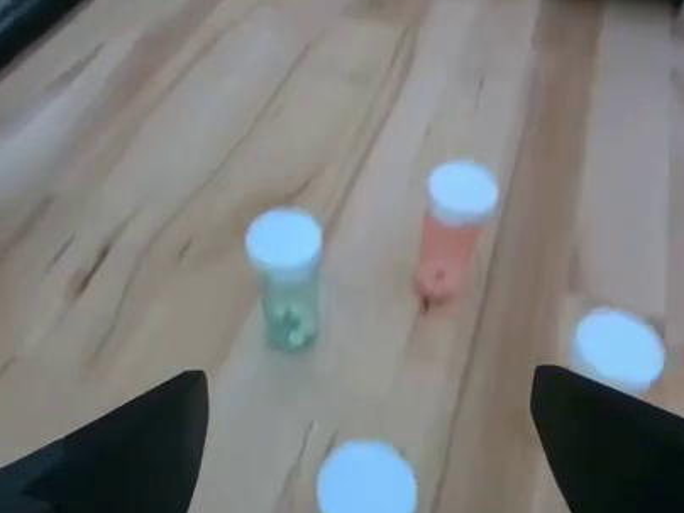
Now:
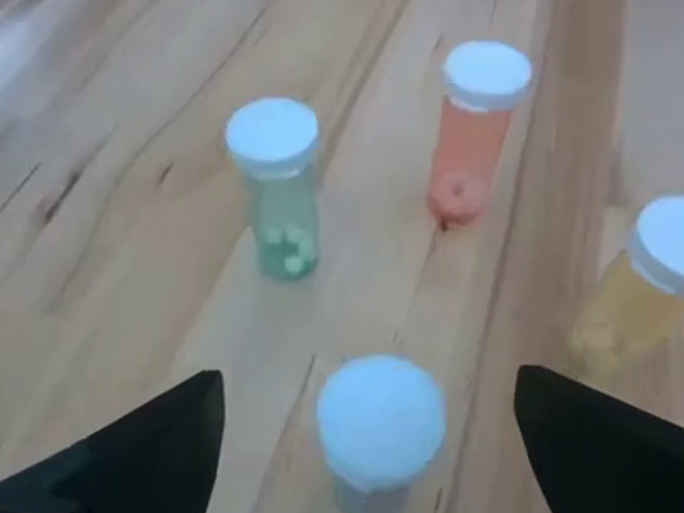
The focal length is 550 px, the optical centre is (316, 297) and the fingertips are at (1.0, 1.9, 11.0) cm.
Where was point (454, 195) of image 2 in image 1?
[436, 279]
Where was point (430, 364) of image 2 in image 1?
[410, 433]
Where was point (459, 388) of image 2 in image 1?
[434, 454]
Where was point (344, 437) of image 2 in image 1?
[336, 500]
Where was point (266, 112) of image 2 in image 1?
[279, 224]
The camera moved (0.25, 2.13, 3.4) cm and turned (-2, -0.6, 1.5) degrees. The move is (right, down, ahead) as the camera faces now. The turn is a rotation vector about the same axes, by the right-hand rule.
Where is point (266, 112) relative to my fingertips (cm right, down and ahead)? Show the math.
In image 1: (279, 224)
Lens distortion: small
Without the rotation = (279, 224) rotated by (2, 0.6, -1.5) degrees = (282, 205)
Parallax in y = 205 - 112 = 93 px
Pixels from centre = 205 - 297 = -92 px
Depth = (focal length * move down - pixels from centre * move ahead) / parallax = (550 * 2.13 - (-92) * 3.4) / 93 = (1171.5 - (-312.8)) / 93 = 1484.3 / 93 = 16.0 cm
Right of the camera = (x - centre x) * depth / focal length = (266 - 316) * 16.0 / 550 = -1.5 cm
Down from the camera = (y - centre y) * depth / focal length = (112 - 297) * 16.0 / 550 = -5.4 cm
From the fingertips = (right, down, depth) - fingertips = (-1.5, -5.4, 16.0) - (1.0, 1.9, 11.0) = (-2.5, -7.3, 5.0) cm
If I closed now, would that point be between the fingertips? no
